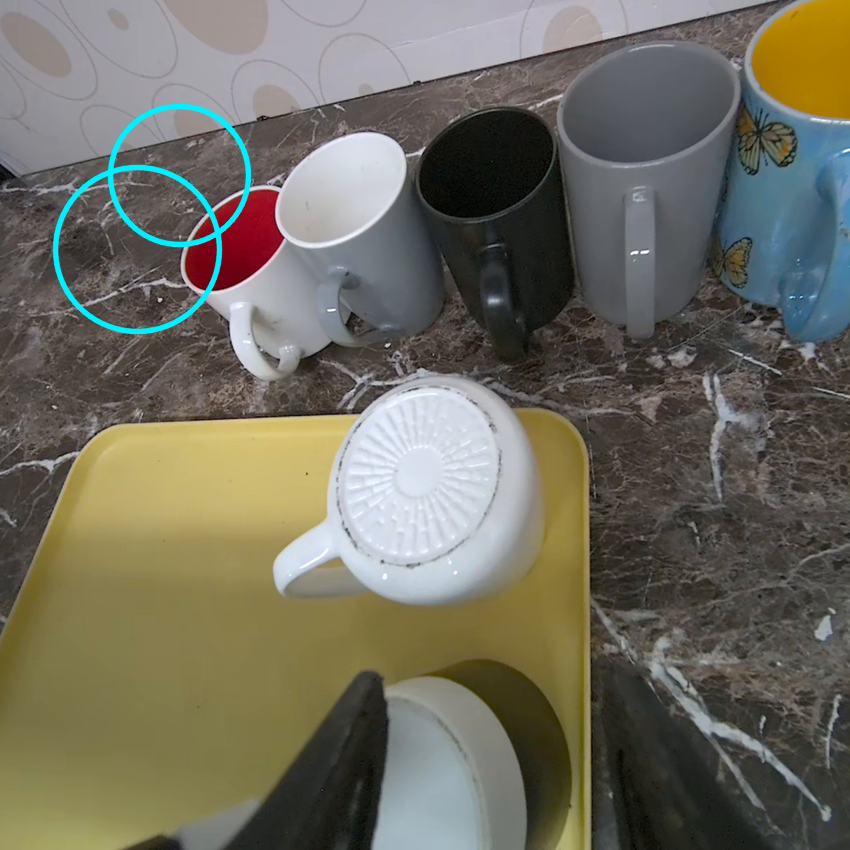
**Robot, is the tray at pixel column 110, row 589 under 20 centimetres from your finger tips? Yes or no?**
No

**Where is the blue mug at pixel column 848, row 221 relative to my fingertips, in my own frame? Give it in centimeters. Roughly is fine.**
14 right, 7 up, 14 forward

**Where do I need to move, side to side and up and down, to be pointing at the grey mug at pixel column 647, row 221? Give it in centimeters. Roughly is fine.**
7 right, 7 up

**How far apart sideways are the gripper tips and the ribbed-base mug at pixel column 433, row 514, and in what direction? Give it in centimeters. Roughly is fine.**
2 left

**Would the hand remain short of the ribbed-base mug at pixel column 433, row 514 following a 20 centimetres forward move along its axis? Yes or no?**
No

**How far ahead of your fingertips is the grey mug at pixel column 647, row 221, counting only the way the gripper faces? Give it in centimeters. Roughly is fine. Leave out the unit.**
16

